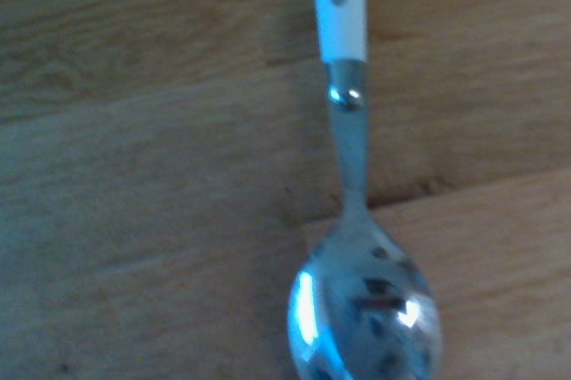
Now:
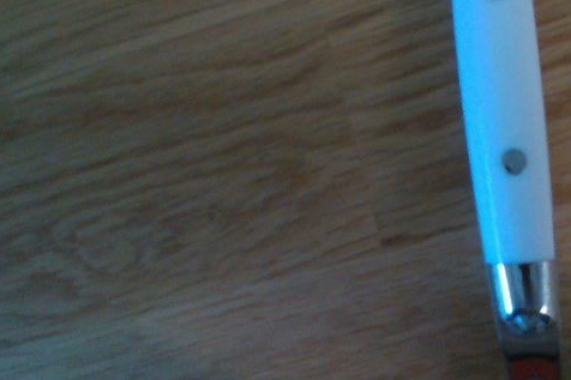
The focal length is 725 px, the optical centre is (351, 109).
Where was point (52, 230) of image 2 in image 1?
[58, 48]
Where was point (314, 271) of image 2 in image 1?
[222, 78]
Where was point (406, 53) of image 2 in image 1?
out of view
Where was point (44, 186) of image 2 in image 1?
[55, 20]
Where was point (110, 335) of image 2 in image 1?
[92, 113]
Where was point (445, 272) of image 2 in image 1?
[305, 81]
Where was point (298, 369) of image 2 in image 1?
[208, 138]
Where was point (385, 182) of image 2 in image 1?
[270, 24]
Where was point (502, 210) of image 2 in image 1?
[330, 31]
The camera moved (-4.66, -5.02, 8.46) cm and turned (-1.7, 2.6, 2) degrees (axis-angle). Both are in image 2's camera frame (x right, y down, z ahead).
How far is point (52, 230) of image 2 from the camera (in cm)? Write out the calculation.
Same point in image 1: (58, 48)
Lens distortion: small
With the camera's turn undone = (58, 48) rotated by (1.7, -2.6, -2) degrees = (16, 36)
Disparity in y = 36 - 230 = -194 px
Pixels from centre = 36 - 109 = -73 px
Depth = (focal length * move down - pixels from centre * move ahead) / disparity = (725 * (-5.02) - (-73) * 8.46) / (-194) = (-3639.5 - (-617.58)) / (-194) = -3021.92 / (-194) = 15.6 cm
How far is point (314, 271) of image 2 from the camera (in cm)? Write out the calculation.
Same point in image 1: (222, 78)
Lens distortion: small
With the camera's turn undone = (222, 78) rotated by (1.7, -2.6, -2) degrees = (186, 61)
Disparity in y = 61 - 271 = -210 px
Pixels from centre = 61 - 109 = -48 px
Depth = (focal length * move down - pixels from centre * move ahead) / disparity = (725 * (-5.02) - (-48) * 8.46) / (-210) = (-3639.5 - (-406.08)) / (-210) = -3233.42 / (-210) = 15.4 cm
